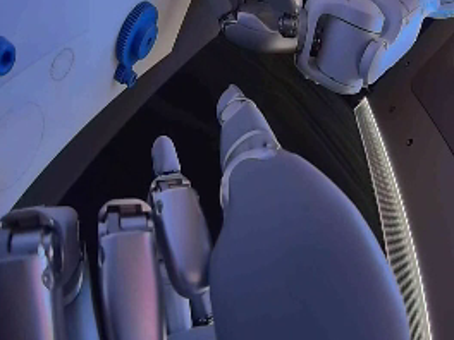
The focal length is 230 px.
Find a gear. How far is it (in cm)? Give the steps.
Pixel: (134, 40)
Edge pixels: (115, 80), (152, 6)
Apparent size = √((152 - 115)² + (80 - 6)²) = 83 px
True size ≈ 7.5 cm
Depth = focal length · true size / apparent size = 230 · 7.5 / 83 = 20.8 cm
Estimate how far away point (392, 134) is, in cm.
174.6
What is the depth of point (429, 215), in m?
1.170
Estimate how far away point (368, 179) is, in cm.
180.8
